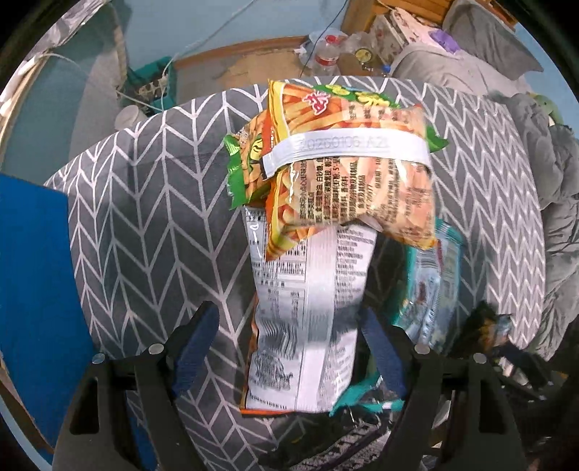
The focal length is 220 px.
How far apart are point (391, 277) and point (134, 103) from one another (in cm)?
122.2

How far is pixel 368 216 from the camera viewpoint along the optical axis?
0.070 metres

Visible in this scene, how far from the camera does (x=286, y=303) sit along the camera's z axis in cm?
10.2

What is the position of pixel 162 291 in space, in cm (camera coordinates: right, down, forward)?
(-9.1, 3.5, 14.2)

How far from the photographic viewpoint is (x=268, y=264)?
0.343ft

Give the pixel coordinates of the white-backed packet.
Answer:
(308,308)

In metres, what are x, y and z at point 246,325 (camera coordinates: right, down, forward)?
(-0.028, 0.056, 0.145)

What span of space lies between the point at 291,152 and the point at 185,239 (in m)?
0.107

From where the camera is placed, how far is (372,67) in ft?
2.175

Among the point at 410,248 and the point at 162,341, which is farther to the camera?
the point at 162,341

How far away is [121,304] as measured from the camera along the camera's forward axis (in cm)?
13.8

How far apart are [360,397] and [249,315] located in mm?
94

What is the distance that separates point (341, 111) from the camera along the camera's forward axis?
0.062 m

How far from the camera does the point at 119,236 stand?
14.0 cm

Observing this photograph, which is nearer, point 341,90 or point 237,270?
point 341,90

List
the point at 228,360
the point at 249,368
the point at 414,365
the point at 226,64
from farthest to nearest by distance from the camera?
the point at 226,64 > the point at 228,360 > the point at 249,368 > the point at 414,365

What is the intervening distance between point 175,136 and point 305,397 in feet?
0.671

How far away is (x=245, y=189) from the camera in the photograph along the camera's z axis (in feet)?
0.346
